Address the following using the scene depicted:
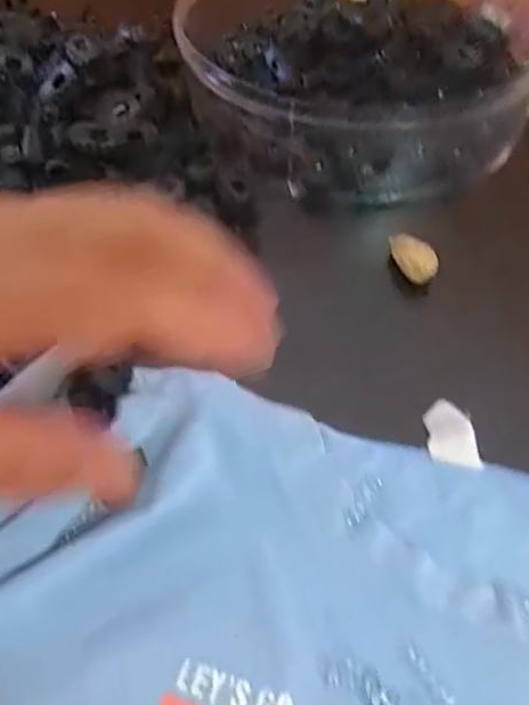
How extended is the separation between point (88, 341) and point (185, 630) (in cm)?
10.7

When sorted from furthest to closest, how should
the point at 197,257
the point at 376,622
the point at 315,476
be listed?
the point at 315,476
the point at 376,622
the point at 197,257

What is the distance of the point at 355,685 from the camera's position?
19.8cm

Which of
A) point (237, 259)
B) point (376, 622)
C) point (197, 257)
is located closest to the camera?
point (197, 257)

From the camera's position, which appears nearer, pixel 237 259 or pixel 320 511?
pixel 237 259

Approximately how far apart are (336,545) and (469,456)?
56 mm

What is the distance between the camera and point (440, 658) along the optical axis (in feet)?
0.668

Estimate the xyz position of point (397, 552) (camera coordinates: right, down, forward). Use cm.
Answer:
(4.3, 6.5, 22.0)

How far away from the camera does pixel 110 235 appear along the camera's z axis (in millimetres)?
146

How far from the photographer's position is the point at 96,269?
0.144 m

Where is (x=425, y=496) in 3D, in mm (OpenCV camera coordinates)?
(55, 49, 229)

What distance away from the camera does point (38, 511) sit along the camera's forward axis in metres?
0.214

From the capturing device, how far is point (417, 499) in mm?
228

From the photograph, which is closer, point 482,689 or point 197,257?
point 197,257

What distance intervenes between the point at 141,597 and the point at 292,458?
6.7 centimetres

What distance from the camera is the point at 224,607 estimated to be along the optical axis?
0.209 metres

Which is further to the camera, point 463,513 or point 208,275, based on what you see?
point 463,513

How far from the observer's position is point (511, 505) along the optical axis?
0.226 meters

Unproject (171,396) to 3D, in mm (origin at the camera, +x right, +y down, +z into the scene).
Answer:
(-35, 16, 239)

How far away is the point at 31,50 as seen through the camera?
29.3 centimetres

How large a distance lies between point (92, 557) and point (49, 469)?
0.069 meters

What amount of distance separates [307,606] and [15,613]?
0.089 m

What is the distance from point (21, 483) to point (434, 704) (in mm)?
134
